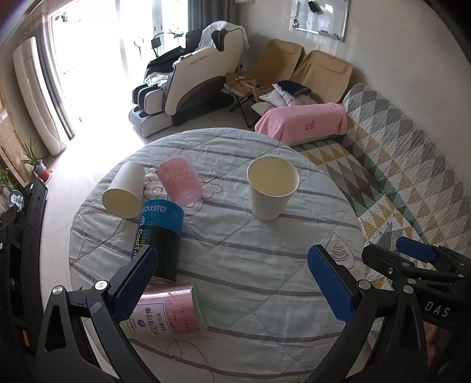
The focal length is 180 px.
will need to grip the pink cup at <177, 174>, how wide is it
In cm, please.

5.8

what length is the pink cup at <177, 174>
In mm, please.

84

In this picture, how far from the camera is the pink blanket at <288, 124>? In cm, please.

79.7

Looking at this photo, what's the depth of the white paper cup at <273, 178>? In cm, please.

24.4

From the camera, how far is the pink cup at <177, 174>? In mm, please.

281

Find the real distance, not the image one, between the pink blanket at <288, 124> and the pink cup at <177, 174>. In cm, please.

69.9

